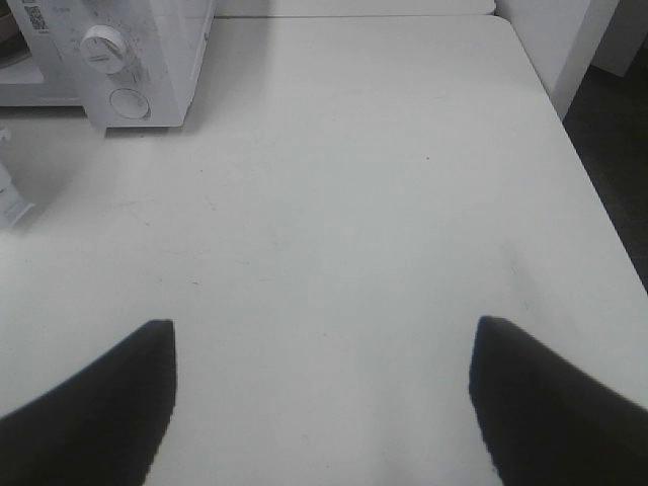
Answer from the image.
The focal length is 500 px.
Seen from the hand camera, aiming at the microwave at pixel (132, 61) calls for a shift up.
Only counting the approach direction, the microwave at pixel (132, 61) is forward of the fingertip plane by 38 cm.
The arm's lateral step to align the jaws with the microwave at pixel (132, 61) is 16 cm to the left.
